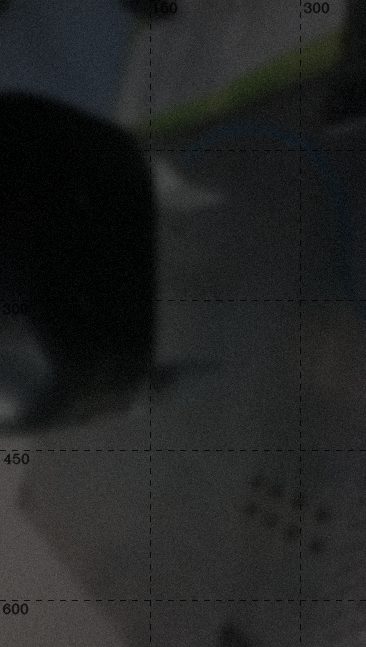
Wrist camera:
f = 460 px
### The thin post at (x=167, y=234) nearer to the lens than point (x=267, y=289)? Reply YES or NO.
NO.

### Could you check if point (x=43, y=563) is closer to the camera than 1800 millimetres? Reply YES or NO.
YES.

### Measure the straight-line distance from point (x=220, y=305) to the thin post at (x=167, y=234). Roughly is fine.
180 millimetres.

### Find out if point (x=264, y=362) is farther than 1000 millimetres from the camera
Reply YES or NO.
NO.

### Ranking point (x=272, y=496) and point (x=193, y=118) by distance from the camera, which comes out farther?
Point (x=193, y=118).

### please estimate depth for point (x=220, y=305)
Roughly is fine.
636 millimetres.

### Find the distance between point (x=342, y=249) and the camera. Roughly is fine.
498 millimetres.

